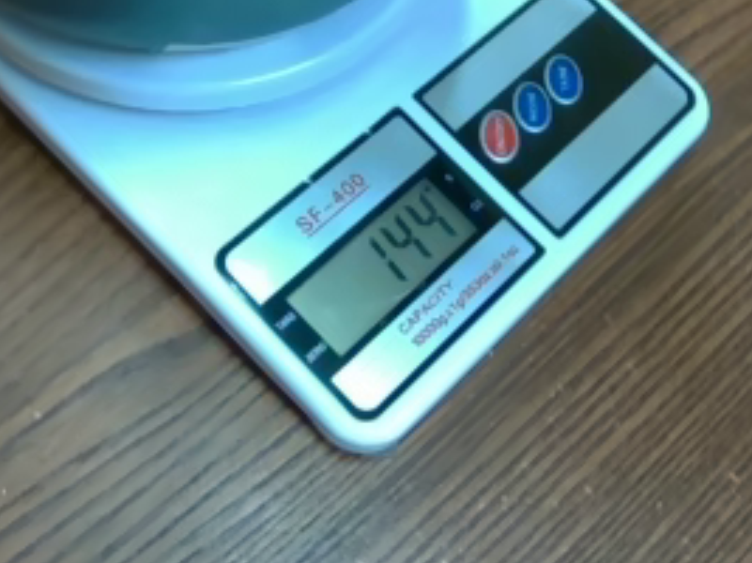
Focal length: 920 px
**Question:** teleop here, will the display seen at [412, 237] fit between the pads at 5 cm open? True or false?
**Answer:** true

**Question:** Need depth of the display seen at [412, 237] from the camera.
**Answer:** roughly 0.235 m

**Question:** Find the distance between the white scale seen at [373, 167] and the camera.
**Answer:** roughly 0.240 m

